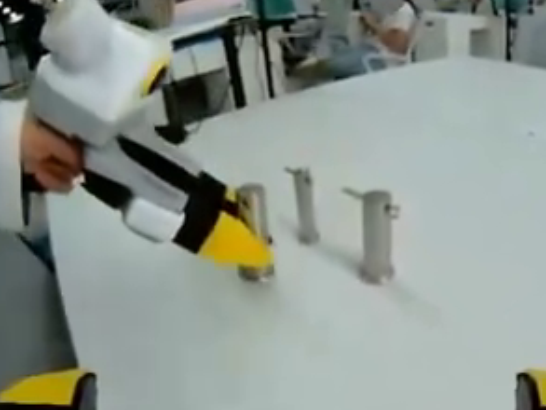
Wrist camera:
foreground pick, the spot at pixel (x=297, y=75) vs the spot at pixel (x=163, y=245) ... The spot at pixel (x=163, y=245).
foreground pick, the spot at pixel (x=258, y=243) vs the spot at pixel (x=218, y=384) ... The spot at pixel (x=218, y=384).
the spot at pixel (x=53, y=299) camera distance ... 31 cm.
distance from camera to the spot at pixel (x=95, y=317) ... 27 cm.
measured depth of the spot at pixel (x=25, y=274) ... 31 cm.
